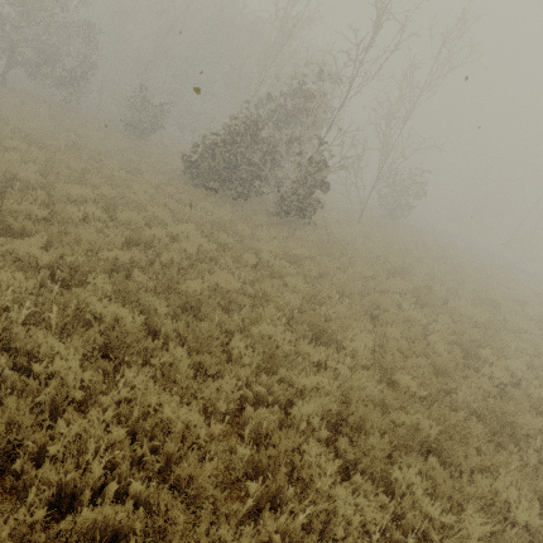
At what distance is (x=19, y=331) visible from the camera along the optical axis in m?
4.62

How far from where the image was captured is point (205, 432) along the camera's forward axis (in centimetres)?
397

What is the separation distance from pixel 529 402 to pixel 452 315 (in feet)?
12.6

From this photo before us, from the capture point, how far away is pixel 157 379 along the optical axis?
4.91m

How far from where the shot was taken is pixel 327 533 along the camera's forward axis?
4011 millimetres

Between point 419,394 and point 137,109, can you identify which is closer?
point 419,394

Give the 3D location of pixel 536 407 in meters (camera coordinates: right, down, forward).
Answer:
(5.27, 2.69, 8.46)

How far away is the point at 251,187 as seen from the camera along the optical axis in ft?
58.4

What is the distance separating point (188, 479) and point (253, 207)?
13.8 m

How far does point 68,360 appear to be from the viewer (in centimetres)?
444

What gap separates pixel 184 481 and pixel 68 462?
40.3 inches

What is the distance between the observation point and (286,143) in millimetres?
17716

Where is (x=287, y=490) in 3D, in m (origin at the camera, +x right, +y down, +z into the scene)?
(0.15, 2.26, 4.34)

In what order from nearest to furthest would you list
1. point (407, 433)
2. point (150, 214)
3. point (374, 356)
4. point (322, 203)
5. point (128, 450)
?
point (128, 450)
point (407, 433)
point (374, 356)
point (150, 214)
point (322, 203)

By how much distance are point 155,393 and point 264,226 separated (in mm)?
10353

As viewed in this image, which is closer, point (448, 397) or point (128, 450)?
point (128, 450)

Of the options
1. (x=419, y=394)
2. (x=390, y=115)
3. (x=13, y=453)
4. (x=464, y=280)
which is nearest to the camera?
(x=13, y=453)

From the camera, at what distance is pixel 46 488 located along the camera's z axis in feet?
10.5

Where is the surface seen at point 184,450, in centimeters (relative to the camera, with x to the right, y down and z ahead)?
(-86, 175, 407)

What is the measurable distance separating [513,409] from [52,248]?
26.4 feet

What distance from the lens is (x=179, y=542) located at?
3.04 meters

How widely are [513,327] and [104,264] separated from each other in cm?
1317

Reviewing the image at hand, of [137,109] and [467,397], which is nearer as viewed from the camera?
[467,397]
